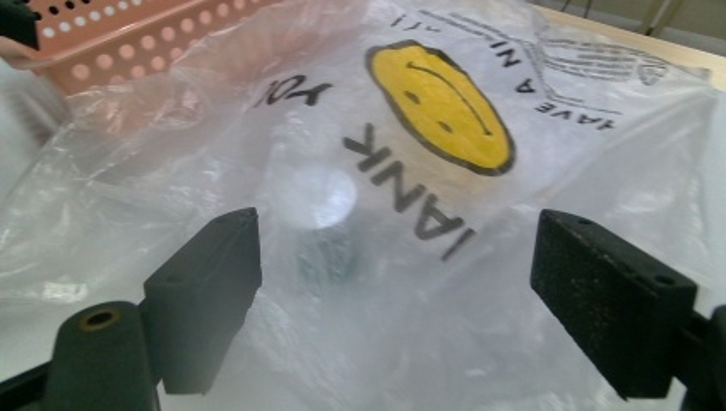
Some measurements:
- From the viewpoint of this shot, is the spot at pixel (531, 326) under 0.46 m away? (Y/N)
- Y
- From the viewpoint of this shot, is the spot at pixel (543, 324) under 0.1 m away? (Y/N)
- N
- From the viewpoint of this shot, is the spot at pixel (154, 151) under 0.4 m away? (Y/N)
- Y
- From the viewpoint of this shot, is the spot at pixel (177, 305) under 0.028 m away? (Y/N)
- N
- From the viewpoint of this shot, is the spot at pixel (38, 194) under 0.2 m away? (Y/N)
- N
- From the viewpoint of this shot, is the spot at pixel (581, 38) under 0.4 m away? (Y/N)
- Y
